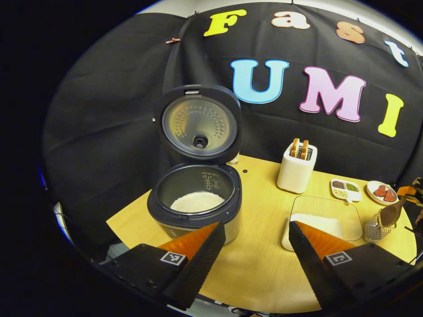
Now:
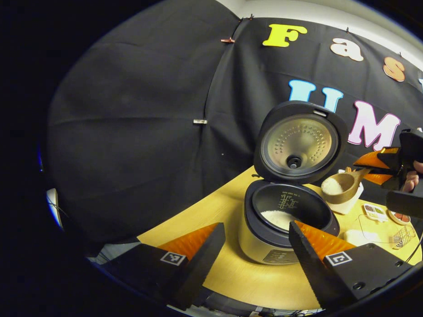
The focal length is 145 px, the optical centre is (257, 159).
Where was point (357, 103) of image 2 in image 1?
[307, 69]
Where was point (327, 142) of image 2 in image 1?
[223, 118]
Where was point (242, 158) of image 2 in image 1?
hidden
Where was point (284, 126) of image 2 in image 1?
[174, 110]
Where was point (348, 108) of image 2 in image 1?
[297, 77]
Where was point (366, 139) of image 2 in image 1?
[325, 106]
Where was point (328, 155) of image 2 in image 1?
[231, 130]
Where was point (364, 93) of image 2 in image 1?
[314, 58]
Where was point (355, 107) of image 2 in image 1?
[306, 74]
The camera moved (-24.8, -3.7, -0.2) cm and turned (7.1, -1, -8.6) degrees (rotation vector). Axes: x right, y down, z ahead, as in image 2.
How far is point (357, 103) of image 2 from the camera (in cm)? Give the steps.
Match in image 1: (307, 69)
Lens distortion: too large to triangulate
Estimated depth ≈ 64.8 cm
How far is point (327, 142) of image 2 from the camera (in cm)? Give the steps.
Match in image 1: (223, 118)
Lens distortion: too large to triangulate
Estimated depth ≈ 34.7 cm
